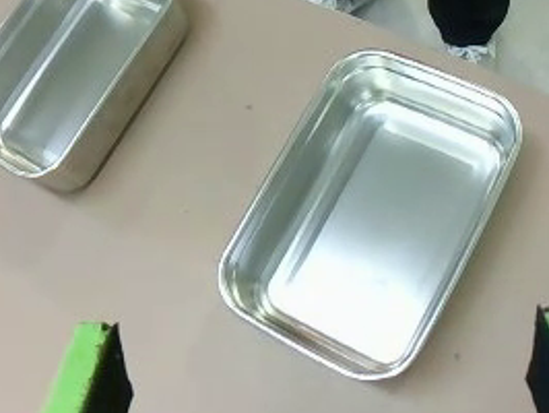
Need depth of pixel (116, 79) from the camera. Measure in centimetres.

Close to 49.8 cm.

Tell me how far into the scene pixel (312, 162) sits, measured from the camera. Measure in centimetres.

It's about 47.2 cm away.

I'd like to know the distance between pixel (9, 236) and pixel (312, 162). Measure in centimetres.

Best guess: 24.2 cm.

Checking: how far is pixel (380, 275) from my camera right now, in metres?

Somewhere near 0.463 m.

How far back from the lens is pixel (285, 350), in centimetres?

That's 46.4 cm.

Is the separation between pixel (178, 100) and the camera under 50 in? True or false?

true

